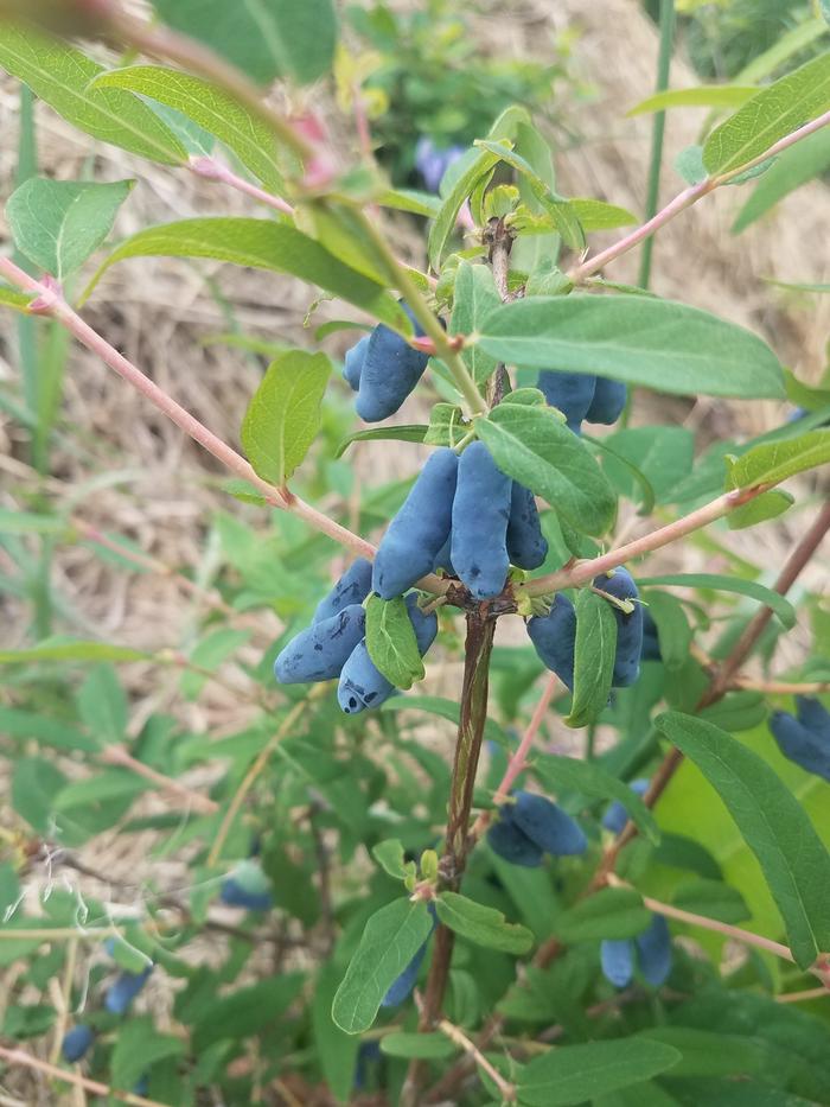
1. The blue honeyberry fruit at x=480, y=522 — how long is it in inches?
Around 1.0 inches
2. Looking at the picture, what's the actual width of the blue honeyberry fruit at x=480, y=522 in inches?
Around 0.3 inches
3. What distance is the blue honeyberry fruit at x=480, y=522 from the camera at in inches?
Around 9.2 inches
